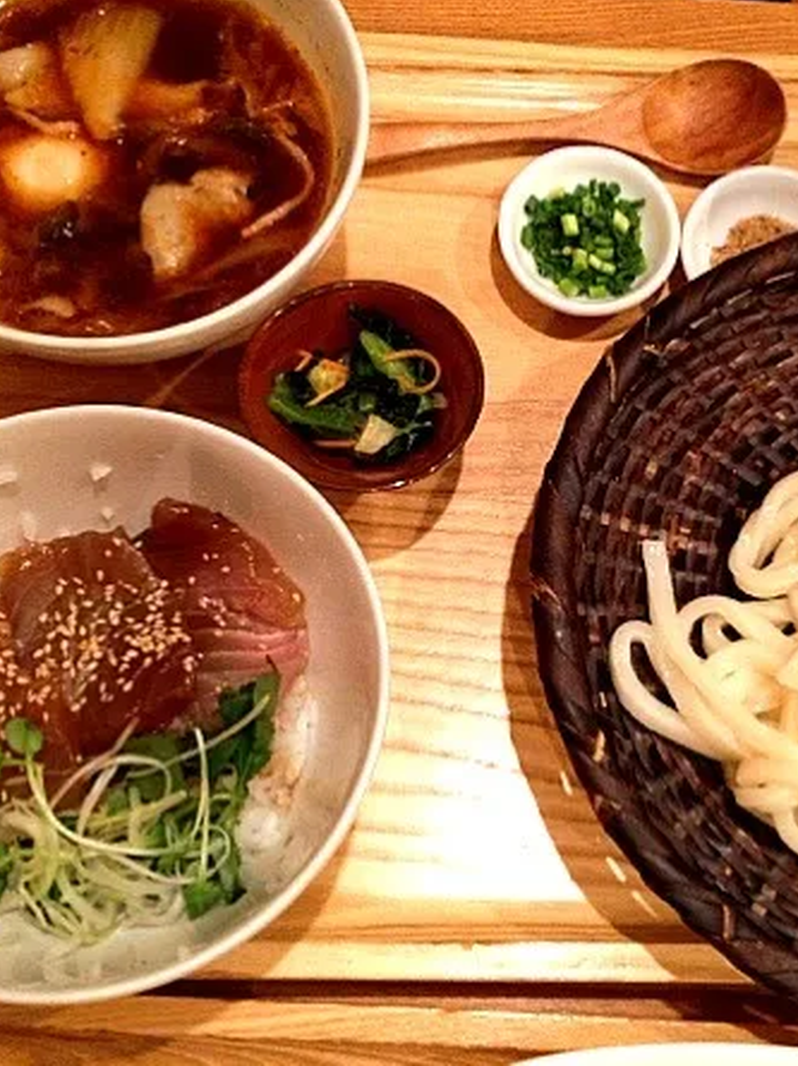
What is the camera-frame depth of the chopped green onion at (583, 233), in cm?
52.6
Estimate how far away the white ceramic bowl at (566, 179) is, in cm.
53.6
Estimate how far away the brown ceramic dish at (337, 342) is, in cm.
47.6
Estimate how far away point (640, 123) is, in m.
0.55
